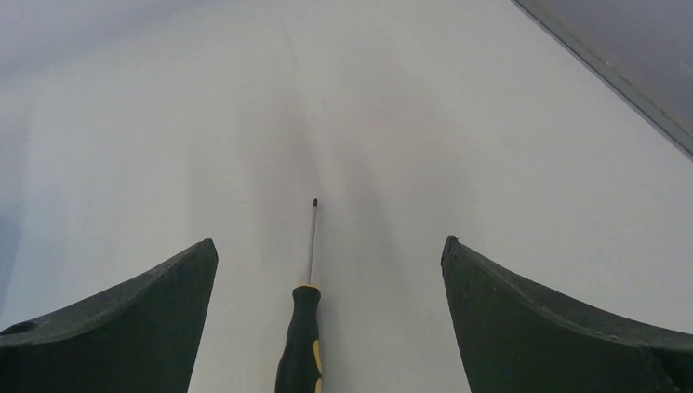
How much distance separates the camera from the point at (x=11, y=145)?
A) 0.995 m B) 1.585 m C) 0.625 m D) 0.392 m
D)
camera to the point at (x=33, y=324) distance pls
A) 0.023 m B) 0.075 m C) 0.042 m
B)
Determine the distance from the point at (x=400, y=267) to the point at (x=691, y=204).
A) 0.320 m B) 0.170 m C) 0.604 m
B)
State how much farther from the camera the point at (x=376, y=147) is than the point at (x=204, y=264).
A) 0.263 m B) 0.166 m
B)
The point at (x=562, y=351) — depth?
A) 0.109 m B) 0.074 m C) 0.050 m D) 0.162 m
B)
Range to the point at (x=400, y=267)?
A) 1.490 m B) 0.244 m C) 0.446 m D) 0.815 m
B)
What's the camera depth reading for the point at (x=691, y=204)?
A) 0.136 m B) 0.235 m
B)
distance the point at (x=11, y=145) and the point at (x=33, y=324)
A) 0.429 m B) 0.223 m
A)
